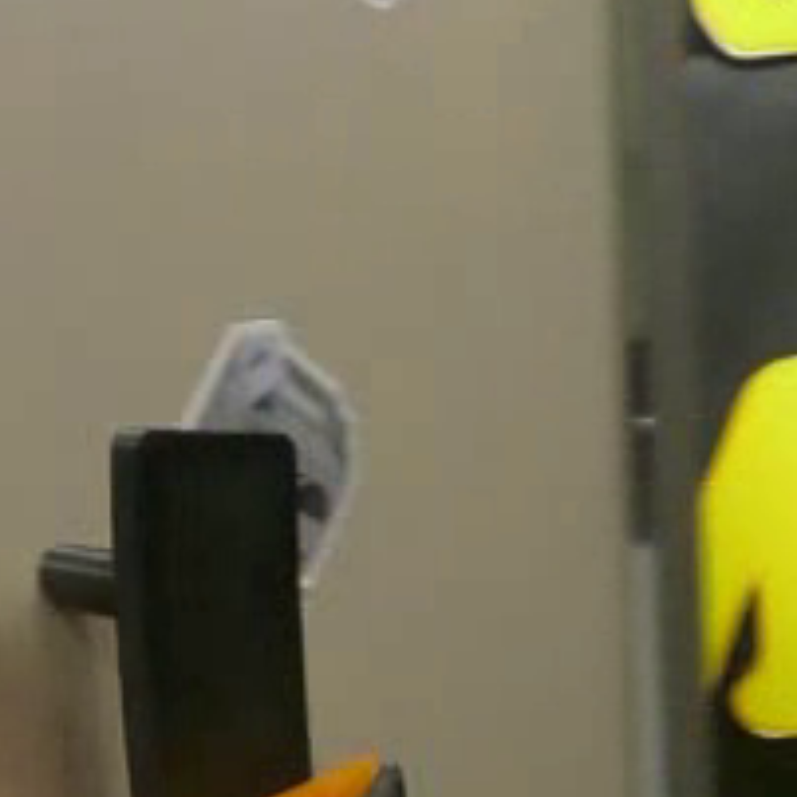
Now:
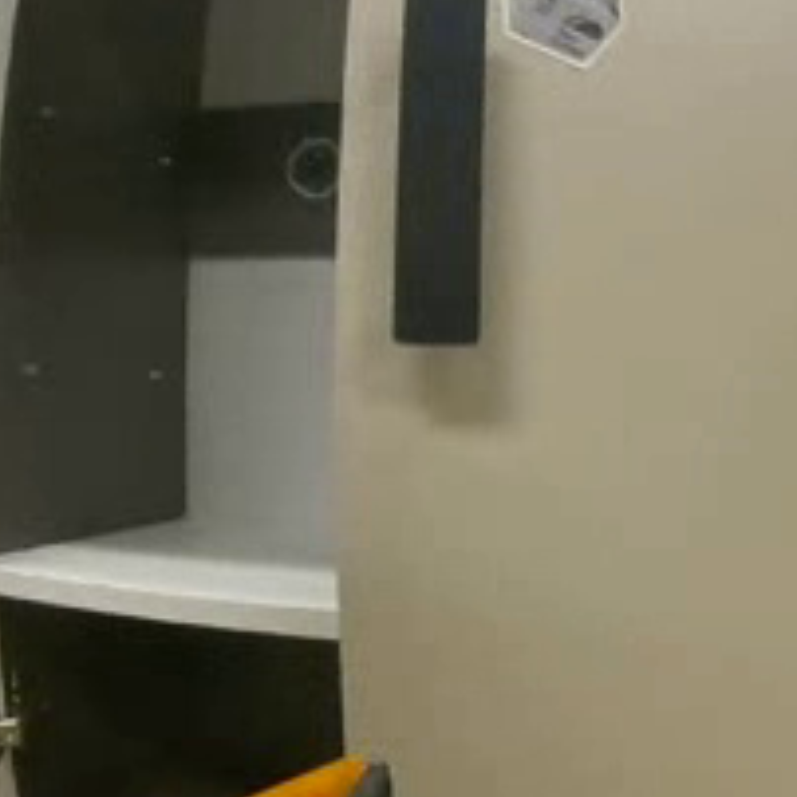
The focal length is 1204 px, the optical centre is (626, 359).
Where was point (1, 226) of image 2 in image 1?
out of view
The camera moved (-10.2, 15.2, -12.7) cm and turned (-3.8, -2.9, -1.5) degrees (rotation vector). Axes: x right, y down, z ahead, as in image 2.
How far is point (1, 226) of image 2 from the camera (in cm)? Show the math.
Same point in image 1: out of view, so can't triangulate
Estimated depth ≈ 59.3 cm
